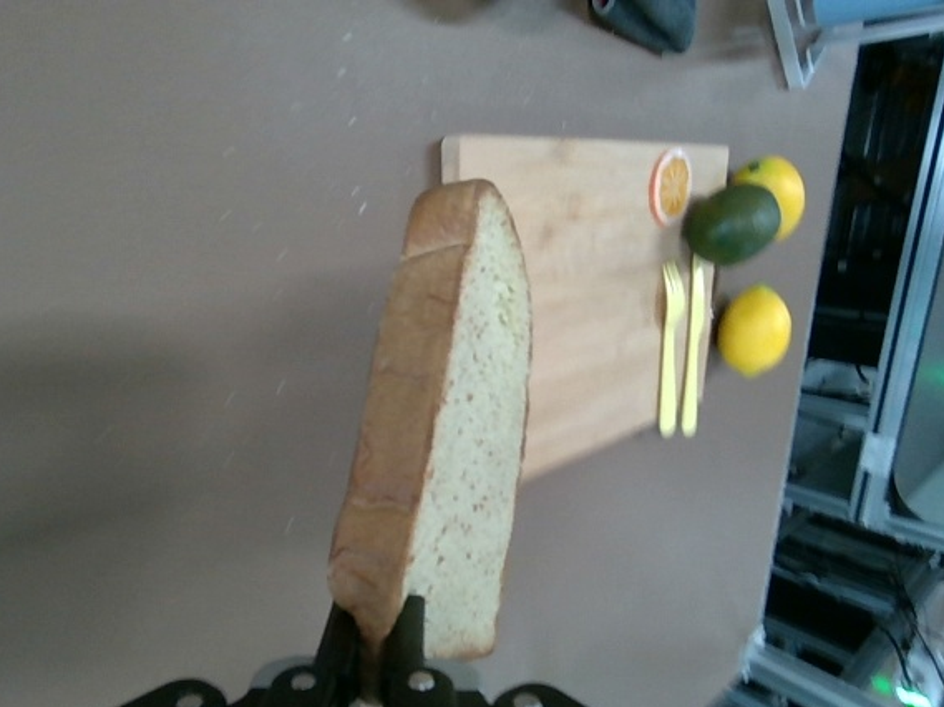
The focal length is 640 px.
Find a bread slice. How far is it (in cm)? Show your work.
Position in the image: (425, 518)
Edge pixels: (413, 594), (477, 180)
Size in the image = √((477 - 413)² + (594 - 180)²) = 419 px
Real size ≈ 10.3 cm
Depth = focal length · real size / size in the image = 640 · 10.3 / 419 = 15.7 cm
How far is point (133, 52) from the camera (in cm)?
27.2
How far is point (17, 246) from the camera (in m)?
0.260
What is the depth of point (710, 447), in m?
0.702
